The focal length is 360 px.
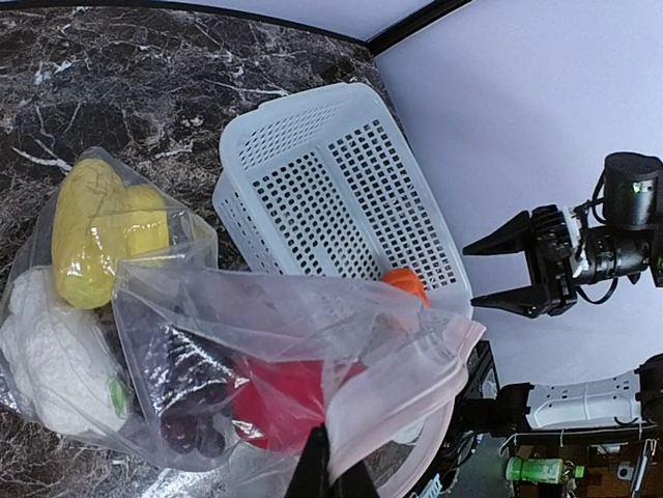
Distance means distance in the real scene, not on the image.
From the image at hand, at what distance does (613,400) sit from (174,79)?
71.2 centimetres

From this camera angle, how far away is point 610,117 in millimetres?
469

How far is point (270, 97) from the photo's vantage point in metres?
0.434

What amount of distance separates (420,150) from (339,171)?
0.354 m

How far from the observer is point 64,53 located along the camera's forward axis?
24.8 centimetres

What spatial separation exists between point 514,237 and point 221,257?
0.953 feet

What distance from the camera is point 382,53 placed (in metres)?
0.723

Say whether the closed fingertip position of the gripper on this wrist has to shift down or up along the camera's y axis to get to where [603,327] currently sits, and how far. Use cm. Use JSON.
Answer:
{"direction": "down", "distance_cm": 10.6}

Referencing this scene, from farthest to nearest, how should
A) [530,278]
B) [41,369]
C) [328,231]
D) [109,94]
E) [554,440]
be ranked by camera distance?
[554,440], [328,231], [530,278], [109,94], [41,369]

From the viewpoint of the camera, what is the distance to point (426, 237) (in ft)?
1.544

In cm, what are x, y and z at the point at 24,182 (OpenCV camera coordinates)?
(-24.5, -5.6, 21.7)

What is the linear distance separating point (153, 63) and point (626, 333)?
3.029 feet

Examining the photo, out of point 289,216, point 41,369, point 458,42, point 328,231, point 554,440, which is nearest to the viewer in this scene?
point 41,369

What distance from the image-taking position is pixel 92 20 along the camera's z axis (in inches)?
10.67

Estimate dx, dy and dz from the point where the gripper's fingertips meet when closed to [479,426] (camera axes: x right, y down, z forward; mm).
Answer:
(279, 262, 451)

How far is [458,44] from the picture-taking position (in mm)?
612

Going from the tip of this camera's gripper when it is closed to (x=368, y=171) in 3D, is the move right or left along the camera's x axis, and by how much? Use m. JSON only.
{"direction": "right", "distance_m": 0.058}

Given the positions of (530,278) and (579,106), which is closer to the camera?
(530,278)

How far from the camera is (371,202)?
1.568ft

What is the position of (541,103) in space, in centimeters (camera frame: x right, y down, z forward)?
(41.6, -28.0, 54.9)

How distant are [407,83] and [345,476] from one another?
793mm

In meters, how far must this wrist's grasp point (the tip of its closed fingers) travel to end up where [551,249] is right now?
0.225

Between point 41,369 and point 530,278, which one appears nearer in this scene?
point 41,369

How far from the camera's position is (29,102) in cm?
22.2

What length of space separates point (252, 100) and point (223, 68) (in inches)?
2.16

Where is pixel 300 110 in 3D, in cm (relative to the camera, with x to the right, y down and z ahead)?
(-2.0, -13.2, 31.8)
